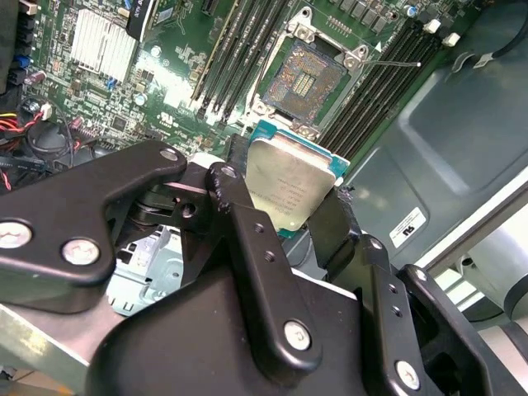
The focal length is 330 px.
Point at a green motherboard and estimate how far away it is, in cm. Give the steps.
Location: (190, 78)
Edges: (44, 80), (423, 80)
Size in the image = 423 - 44 = 379 px
True size: about 32.9 cm
Distance = focal length * true size / size in the image = 330 * 32.9 / 379 = 28.6 cm
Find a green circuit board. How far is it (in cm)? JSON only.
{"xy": [182, 62], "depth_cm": 27.3}
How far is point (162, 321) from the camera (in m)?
0.060
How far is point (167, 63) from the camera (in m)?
0.274
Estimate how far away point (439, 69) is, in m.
0.274
